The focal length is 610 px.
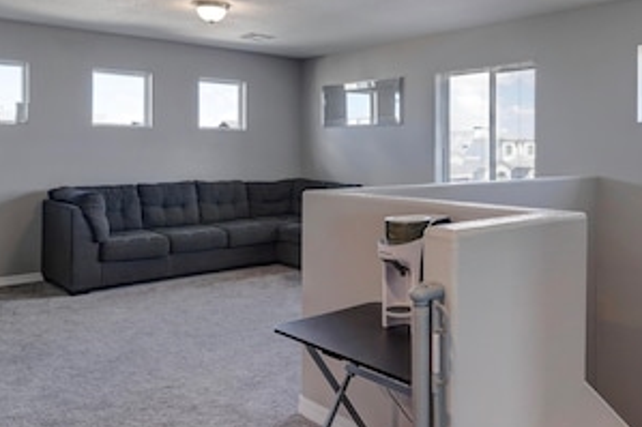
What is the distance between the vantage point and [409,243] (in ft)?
7.22

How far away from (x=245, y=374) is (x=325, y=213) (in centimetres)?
132

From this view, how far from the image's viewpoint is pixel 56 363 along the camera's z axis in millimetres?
4205

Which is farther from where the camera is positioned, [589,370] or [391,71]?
[391,71]

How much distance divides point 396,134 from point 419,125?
0.39 metres

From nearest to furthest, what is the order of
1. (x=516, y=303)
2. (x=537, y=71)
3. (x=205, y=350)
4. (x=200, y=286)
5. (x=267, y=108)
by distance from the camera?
(x=516, y=303)
(x=205, y=350)
(x=537, y=71)
(x=200, y=286)
(x=267, y=108)

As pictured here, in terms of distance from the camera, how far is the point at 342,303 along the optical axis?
9.77ft

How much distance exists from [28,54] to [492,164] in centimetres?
469

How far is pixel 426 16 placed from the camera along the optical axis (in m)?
5.41

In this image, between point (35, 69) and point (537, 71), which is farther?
point (35, 69)

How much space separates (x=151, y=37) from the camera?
6.96 m

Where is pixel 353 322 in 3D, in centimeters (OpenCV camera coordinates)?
(14, 40, 234)

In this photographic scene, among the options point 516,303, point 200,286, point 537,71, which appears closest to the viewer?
point 516,303

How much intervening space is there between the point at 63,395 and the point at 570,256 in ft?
9.55

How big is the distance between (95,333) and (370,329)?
3.15 m

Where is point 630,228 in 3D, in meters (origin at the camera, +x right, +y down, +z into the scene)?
(2.44, 0.12, 4.48)

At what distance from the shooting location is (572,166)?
4.92 m

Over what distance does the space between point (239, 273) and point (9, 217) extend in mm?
2226

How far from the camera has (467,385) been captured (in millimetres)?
1675

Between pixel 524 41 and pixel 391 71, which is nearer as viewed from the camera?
pixel 524 41

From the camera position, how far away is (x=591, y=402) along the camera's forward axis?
2.05 metres

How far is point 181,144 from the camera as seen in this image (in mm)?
7477

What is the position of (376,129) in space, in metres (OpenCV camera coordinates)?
(0.69, -1.01, 7.15)
